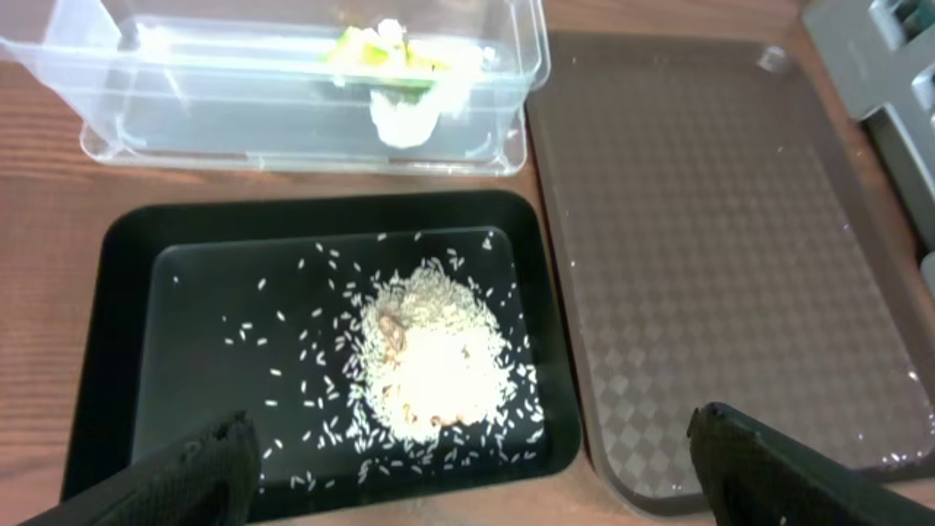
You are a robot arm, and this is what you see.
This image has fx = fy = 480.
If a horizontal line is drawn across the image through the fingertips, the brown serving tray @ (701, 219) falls above it.
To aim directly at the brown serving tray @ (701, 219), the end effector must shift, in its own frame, down.
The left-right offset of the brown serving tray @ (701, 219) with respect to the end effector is 19 centimeters right.
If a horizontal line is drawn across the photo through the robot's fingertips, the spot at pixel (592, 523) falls below it.
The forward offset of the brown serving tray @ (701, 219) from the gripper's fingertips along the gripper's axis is 30 centimeters.
